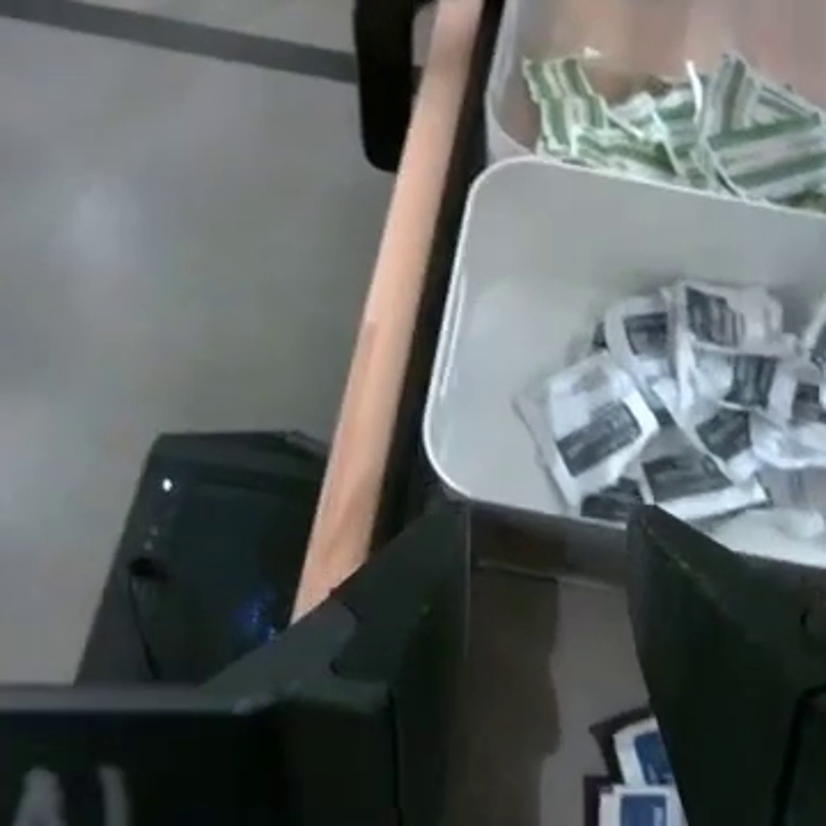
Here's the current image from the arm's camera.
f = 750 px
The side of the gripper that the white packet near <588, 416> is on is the right.
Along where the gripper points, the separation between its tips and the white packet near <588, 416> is 0.208 meters.
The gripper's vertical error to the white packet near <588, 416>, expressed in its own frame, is 0.054 meters down.
